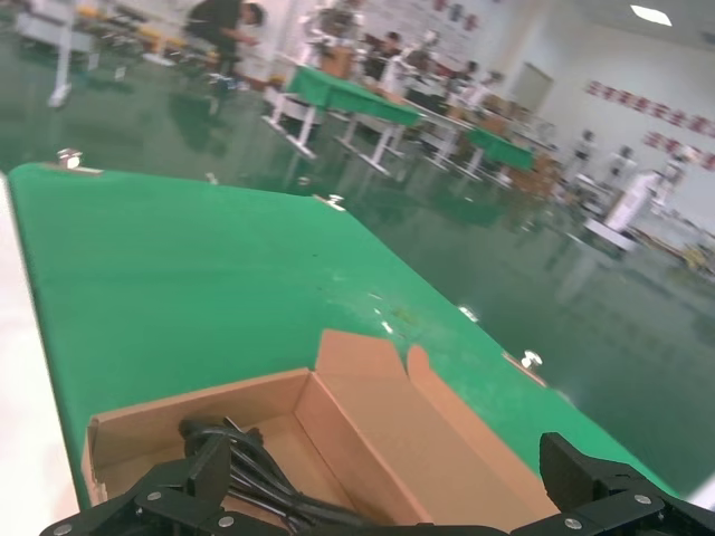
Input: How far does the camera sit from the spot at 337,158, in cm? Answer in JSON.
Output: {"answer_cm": 429.2}
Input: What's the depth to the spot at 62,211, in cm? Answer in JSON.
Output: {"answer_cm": 55.9}
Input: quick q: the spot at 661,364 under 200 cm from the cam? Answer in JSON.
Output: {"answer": false}
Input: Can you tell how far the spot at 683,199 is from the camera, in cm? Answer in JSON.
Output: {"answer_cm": 439.6}
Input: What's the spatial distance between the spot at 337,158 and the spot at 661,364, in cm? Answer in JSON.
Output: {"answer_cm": 312.7}
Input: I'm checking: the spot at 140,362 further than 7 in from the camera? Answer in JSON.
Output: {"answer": true}
